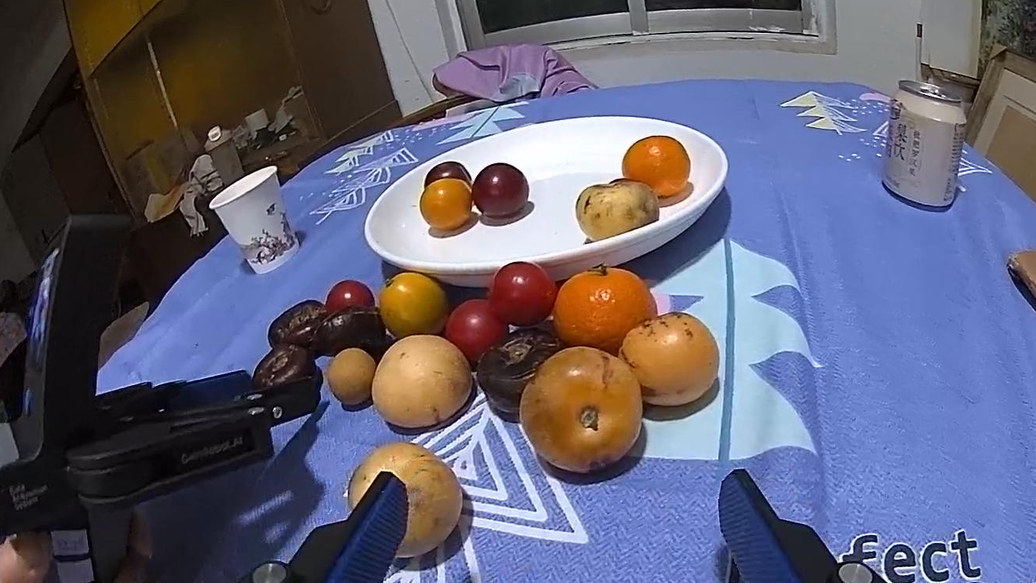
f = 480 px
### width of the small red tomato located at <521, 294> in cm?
3.0 cm.

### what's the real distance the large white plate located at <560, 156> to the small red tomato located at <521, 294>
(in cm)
24.0 cm.

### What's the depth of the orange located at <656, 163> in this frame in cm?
28.8 cm.

